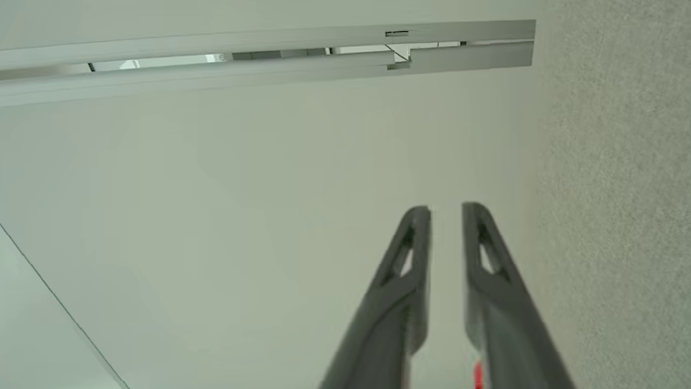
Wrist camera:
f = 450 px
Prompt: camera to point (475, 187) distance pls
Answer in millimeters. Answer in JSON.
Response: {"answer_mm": 830}

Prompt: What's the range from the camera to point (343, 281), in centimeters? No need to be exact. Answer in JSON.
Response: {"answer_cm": 99}

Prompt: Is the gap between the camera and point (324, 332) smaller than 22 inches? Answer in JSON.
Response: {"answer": false}

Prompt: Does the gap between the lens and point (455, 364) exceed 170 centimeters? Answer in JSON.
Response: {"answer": false}

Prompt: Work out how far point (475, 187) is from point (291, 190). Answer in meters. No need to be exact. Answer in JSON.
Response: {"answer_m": 0.34}

